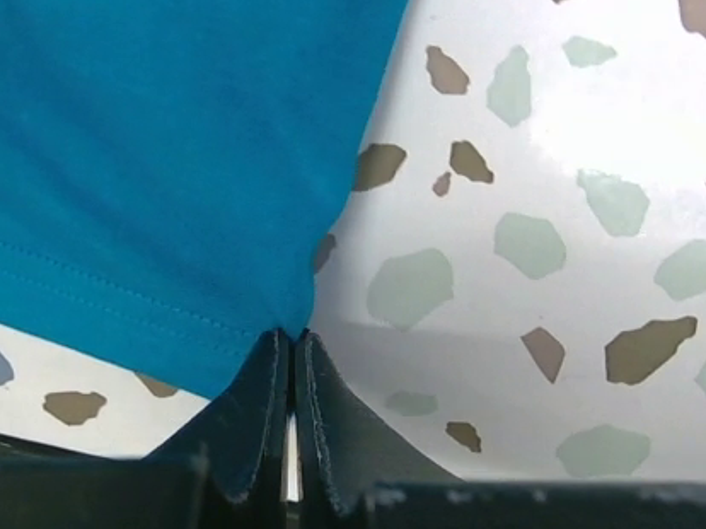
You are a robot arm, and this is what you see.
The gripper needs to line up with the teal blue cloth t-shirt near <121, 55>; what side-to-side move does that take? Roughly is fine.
left: 3 cm
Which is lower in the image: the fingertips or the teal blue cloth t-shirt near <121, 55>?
the fingertips
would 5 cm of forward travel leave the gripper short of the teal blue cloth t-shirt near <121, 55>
nope
